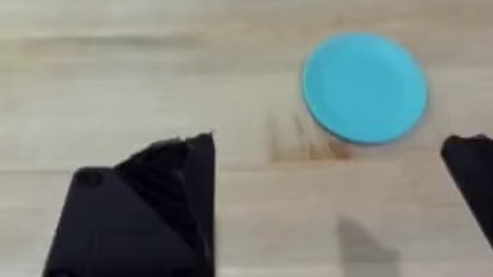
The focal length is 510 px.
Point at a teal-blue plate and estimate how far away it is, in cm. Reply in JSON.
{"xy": [365, 95], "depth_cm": 47.6}
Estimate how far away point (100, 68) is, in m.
0.495
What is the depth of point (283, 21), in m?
0.513
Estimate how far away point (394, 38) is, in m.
0.504
